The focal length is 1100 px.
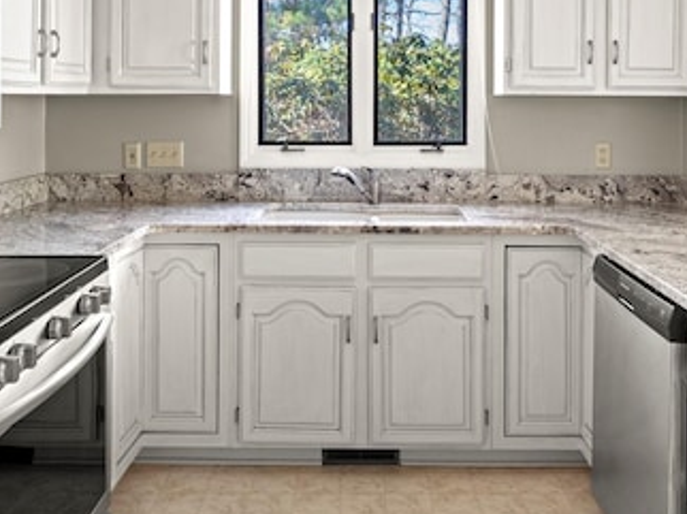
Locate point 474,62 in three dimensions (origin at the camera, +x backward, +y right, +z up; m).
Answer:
(-4.47, 0.54, 0.79)

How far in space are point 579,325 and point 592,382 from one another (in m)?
0.25

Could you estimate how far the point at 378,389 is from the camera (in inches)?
154

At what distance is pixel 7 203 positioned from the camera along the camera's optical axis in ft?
13.2

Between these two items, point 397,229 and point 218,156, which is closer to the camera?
point 397,229

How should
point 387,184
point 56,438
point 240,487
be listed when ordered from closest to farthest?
1. point 56,438
2. point 240,487
3. point 387,184

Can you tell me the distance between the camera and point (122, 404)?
3.58 m

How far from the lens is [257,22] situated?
4454 mm

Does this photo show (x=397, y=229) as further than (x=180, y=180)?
No

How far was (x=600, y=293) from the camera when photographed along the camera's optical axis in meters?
3.28

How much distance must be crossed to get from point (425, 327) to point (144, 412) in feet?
3.39

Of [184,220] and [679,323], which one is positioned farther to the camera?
[184,220]

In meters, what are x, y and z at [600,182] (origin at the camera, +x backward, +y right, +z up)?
(-4.50, 1.04, 0.31)

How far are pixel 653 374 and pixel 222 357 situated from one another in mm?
1685

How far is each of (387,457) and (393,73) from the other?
5.12 ft

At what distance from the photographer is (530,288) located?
3868 millimetres

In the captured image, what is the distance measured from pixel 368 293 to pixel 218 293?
1.72 ft

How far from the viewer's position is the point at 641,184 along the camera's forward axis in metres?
4.50

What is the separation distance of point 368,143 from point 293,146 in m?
0.31

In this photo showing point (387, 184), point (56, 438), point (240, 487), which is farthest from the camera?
point (387, 184)

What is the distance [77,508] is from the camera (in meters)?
2.53

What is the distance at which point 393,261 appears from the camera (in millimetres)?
3862

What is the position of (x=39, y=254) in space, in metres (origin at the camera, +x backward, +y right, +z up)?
(-2.87, -0.80, 0.01)
